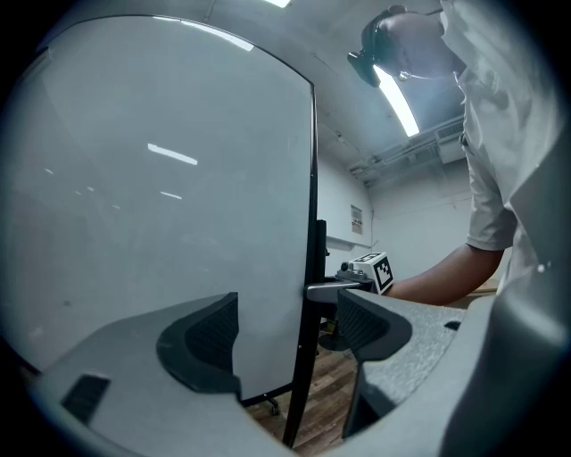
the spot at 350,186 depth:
107.6 in
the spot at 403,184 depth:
99.2 in
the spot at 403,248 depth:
92.1 in
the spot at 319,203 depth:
82.6 in
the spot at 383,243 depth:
108.7 in
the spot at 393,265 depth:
96.5 in
